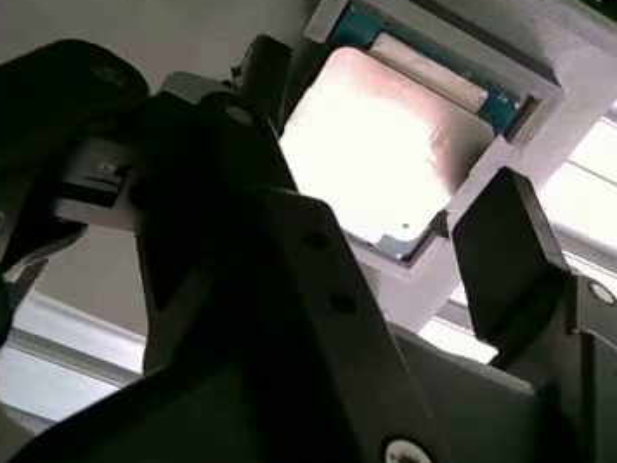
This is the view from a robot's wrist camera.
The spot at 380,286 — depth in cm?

20.1

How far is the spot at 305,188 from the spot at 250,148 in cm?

6.3

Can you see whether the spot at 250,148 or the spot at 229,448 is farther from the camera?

spot at 250,148

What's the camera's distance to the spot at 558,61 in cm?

15.6

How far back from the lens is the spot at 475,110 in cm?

15.3

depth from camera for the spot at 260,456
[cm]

6.8

